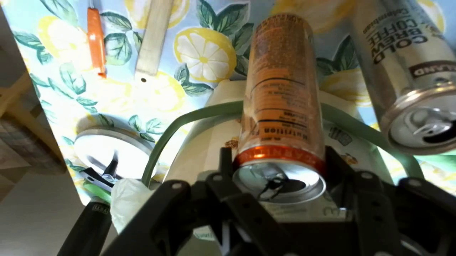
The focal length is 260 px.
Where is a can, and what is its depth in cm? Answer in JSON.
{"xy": [279, 158], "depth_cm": 13.5}
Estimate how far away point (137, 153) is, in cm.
45.8
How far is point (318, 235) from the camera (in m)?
0.089
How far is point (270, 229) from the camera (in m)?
0.082
